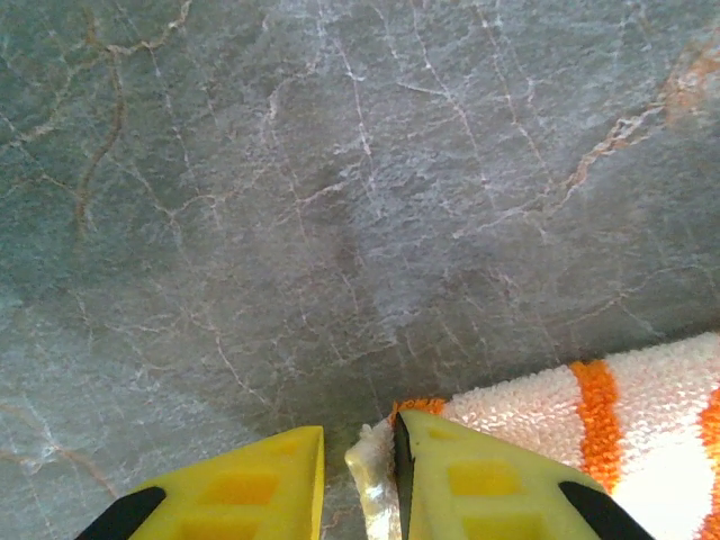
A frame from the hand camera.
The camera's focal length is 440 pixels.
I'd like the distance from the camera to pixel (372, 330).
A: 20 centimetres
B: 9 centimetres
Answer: B: 9 centimetres
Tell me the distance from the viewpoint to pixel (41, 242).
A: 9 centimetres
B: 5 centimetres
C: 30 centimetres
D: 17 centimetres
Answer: A: 9 centimetres
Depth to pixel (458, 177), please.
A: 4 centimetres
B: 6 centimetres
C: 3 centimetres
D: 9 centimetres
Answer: D: 9 centimetres
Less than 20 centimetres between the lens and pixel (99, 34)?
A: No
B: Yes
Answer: B: Yes
